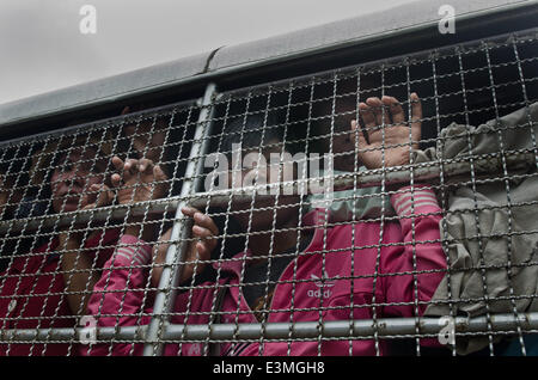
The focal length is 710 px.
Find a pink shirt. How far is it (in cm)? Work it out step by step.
Pixel: (301, 282)
Edge pixels: (101, 322), (441, 257)
Span in the image = √((441 − 101)² + (322 − 257)²) = 346 px
Physical span ≈ 69.4 cm
Depth = focal length × physical span / span in the image = 710 × 69.4 / 346 = 142.4 cm
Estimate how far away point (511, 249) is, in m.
1.215
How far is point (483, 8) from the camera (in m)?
1.432
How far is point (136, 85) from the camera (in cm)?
176.7
